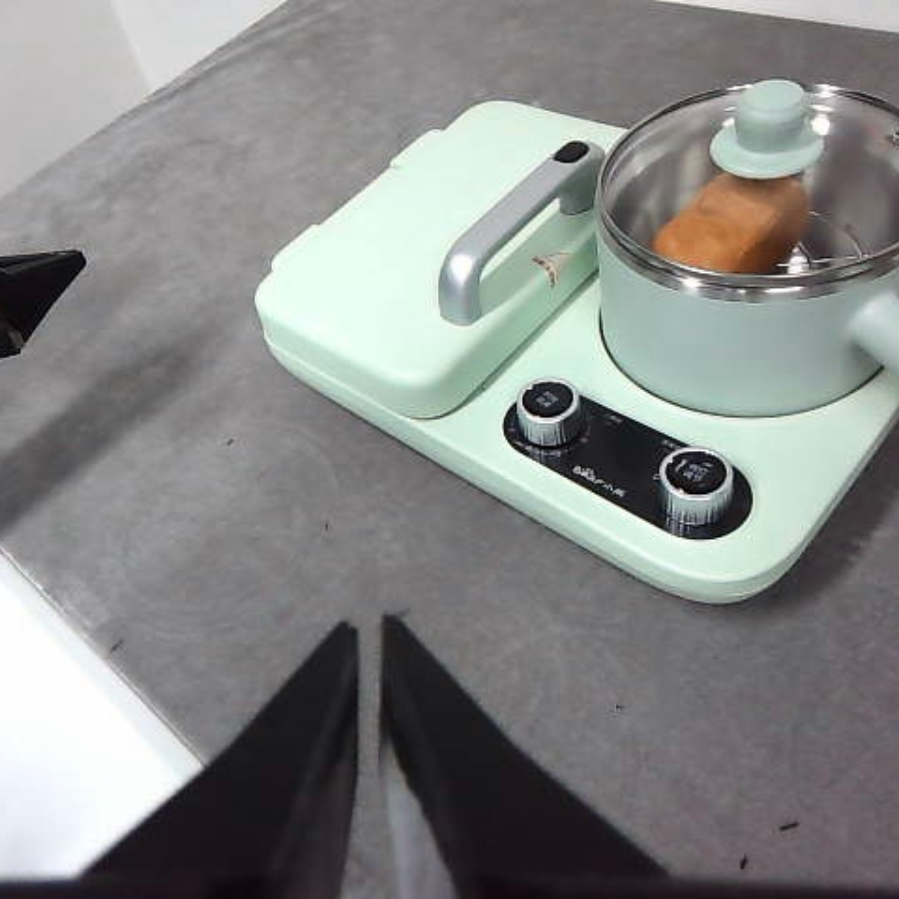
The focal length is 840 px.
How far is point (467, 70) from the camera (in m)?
0.827
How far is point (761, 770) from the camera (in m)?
0.380
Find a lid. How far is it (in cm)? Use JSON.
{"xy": [868, 163], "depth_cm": 40.6}
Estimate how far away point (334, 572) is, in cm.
50.0
